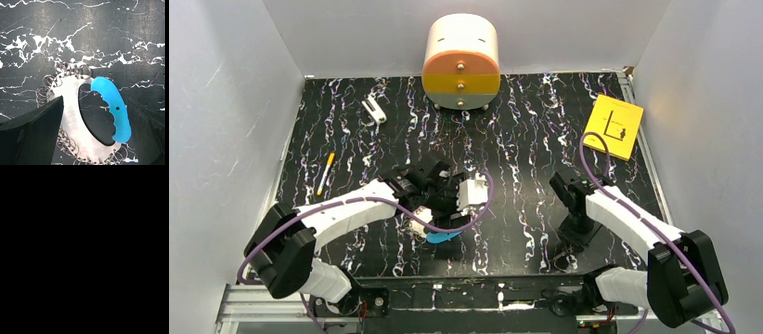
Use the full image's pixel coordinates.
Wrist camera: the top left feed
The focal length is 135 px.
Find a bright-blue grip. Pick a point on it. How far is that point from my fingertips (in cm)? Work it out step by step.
Where the fingertips would meet: at (93, 100), depth ~ 14.9 cm
Bright-blue grip: at (113, 107), depth ~ 21.5 cm
Forward = object depth - fingertip depth = 21.5 - 14.9 = 6.6 cm
Right of the fingertips ~ 3.1 cm
Down from the fingertips ~ 1.9 cm
Distance = sqrt(forward**2 + right**2 + down**2) = sqrt(6.6**2 + 3.1**2 + 1.9**2) = 7.5 cm
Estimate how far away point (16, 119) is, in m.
0.09
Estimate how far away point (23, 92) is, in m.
0.23
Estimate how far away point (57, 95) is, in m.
0.22
